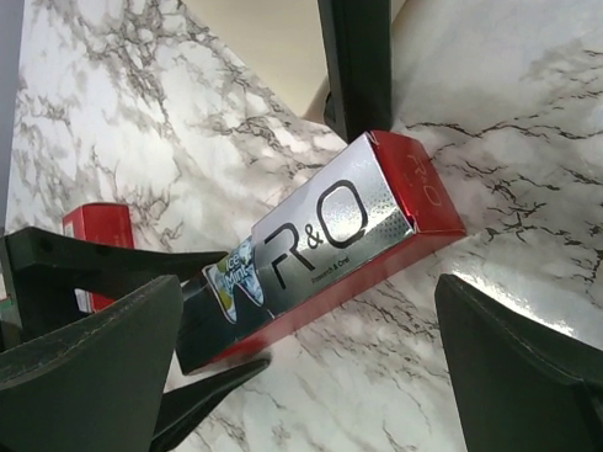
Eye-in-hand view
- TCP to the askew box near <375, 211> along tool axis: 4 cm
